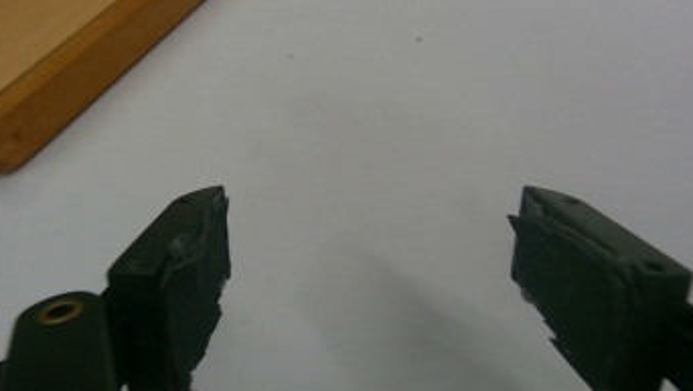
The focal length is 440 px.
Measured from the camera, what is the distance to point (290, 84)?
0.585 ft

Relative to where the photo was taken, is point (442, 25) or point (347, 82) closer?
point (347, 82)

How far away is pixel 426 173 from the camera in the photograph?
6.21 inches

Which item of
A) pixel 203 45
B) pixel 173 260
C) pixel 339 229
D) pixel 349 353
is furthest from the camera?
pixel 203 45

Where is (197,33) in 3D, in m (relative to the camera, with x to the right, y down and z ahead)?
(-0.066, -0.072, 0.192)

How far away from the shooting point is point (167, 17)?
18.7 centimetres

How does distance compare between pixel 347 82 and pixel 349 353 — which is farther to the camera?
pixel 347 82

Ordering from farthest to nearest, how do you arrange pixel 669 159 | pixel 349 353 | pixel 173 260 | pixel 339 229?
pixel 669 159, pixel 339 229, pixel 349 353, pixel 173 260

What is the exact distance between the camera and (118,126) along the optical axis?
0.164 metres

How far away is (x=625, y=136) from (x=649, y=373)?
0.418 feet

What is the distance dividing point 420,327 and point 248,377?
51mm

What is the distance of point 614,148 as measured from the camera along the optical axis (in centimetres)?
16.7

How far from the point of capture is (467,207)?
0.496 feet

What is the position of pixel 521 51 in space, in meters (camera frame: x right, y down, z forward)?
(0.077, -0.063, 0.193)

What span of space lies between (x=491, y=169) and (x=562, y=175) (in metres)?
0.026

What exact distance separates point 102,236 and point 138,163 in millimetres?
30

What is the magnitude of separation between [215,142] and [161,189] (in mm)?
26

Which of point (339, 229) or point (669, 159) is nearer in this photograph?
point (339, 229)

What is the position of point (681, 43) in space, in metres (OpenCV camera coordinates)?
(0.150, -0.068, 0.199)

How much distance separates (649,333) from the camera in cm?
6.7

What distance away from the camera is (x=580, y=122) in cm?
17.3

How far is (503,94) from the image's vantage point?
7.08 inches
